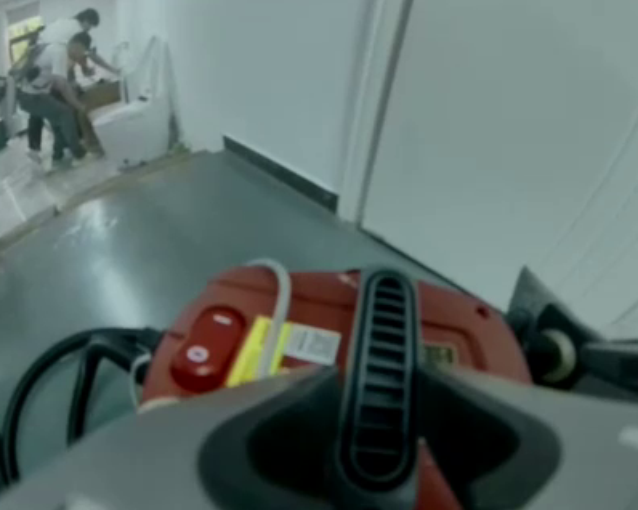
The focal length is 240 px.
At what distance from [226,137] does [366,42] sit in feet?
3.348

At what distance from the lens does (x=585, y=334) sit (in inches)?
5.79

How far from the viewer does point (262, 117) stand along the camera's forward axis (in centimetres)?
101.4

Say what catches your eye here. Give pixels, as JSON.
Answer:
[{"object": "black ribbed handle", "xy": [383, 364]}]

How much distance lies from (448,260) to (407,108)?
47.1 cm

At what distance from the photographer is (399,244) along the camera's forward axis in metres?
0.795

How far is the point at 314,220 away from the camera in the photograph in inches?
36.20

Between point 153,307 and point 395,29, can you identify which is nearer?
point 395,29

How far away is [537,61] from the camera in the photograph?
0.278 m

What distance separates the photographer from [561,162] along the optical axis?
340mm

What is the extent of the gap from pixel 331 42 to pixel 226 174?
774mm

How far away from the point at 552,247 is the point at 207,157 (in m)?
1.576

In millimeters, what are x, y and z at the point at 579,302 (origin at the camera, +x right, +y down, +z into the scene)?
(705, 144, 427)

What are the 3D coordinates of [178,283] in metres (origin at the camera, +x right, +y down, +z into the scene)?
(-0.410, 0.082, 0.684)

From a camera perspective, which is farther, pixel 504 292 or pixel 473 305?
pixel 504 292

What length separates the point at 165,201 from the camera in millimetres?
977

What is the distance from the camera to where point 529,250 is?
485 millimetres

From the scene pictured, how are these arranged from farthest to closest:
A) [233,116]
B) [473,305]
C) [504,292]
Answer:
[233,116] > [504,292] > [473,305]
